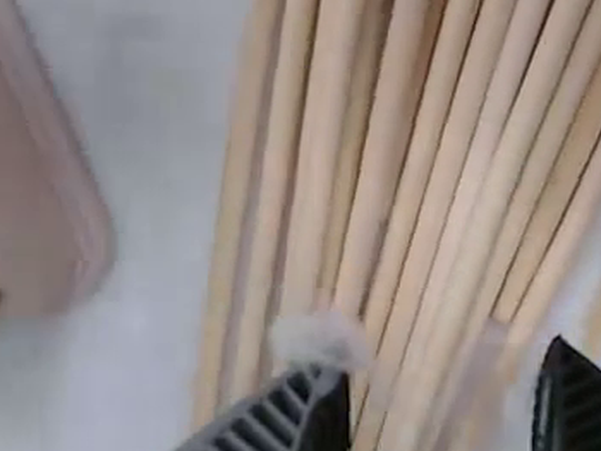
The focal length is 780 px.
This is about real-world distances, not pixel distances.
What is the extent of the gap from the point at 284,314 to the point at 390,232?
34 millimetres

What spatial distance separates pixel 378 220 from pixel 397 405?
4.8 cm

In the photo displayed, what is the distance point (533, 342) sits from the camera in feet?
0.571

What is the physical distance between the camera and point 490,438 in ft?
0.621

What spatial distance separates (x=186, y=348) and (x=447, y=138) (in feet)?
0.310

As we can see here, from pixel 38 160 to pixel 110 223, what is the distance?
0.89 inches

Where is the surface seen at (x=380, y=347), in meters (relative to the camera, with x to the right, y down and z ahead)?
(0.018, 0.028, 0.180)

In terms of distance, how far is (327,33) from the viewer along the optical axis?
0.499 ft

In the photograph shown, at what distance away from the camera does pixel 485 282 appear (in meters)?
0.167

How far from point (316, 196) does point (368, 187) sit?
0.011 metres

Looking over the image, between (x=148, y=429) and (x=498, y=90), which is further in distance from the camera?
(x=148, y=429)

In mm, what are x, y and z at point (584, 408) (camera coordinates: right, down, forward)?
(42, 27, 113)

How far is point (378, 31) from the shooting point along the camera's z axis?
0.152 metres

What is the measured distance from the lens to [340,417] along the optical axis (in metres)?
0.129

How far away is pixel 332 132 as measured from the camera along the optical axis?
0.527 ft

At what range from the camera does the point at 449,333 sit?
17.2 centimetres

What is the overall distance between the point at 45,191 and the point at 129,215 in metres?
0.020

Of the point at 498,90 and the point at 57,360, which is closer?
the point at 498,90

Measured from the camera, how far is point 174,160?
0.185m

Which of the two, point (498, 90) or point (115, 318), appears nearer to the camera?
point (498, 90)

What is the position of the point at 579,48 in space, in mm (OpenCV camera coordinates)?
(52, -33, 143)
